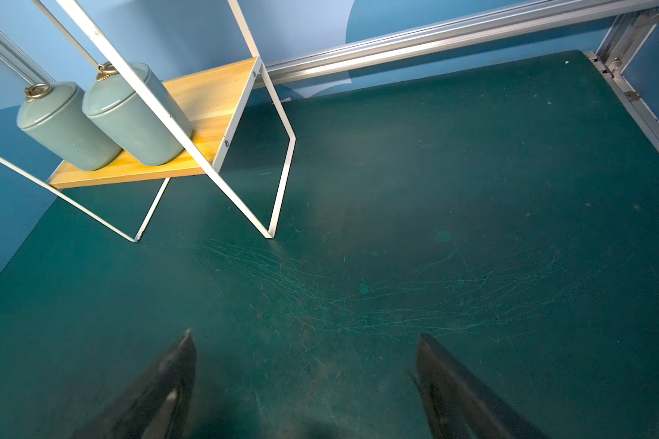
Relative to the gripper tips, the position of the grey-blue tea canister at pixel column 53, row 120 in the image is higher.
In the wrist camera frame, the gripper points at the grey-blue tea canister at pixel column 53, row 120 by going up.
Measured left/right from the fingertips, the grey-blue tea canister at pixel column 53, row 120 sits 0.286 meters left.
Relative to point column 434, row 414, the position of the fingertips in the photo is higher.
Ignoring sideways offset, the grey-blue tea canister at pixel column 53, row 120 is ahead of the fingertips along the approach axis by 0.236 meters.
